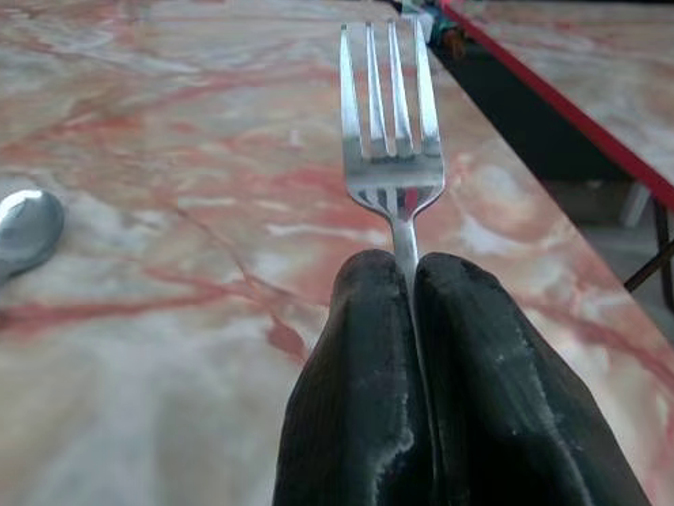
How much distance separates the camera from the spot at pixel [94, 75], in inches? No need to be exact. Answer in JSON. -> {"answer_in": 19}
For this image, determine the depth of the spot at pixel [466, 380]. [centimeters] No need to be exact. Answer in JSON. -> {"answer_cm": 7}
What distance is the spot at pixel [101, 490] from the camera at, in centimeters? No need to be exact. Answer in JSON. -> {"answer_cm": 18}
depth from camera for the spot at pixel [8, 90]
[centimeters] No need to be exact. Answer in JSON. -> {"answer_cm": 45}
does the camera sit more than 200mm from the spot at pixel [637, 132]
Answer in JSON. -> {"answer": true}
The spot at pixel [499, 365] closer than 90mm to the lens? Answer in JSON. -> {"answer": true}
